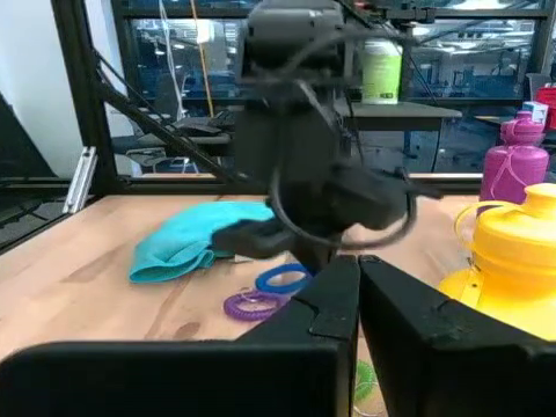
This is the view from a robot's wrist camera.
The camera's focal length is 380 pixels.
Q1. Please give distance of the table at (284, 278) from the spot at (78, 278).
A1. 10.1in

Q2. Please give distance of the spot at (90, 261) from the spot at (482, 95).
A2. 120.9in

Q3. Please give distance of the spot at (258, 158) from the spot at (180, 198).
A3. 23.7in

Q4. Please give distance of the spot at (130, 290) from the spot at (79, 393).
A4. 17.1in

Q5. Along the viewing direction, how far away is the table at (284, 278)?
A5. 16.6in

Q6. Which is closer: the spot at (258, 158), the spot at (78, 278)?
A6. the spot at (258, 158)

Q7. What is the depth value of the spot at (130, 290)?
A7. 17.2in

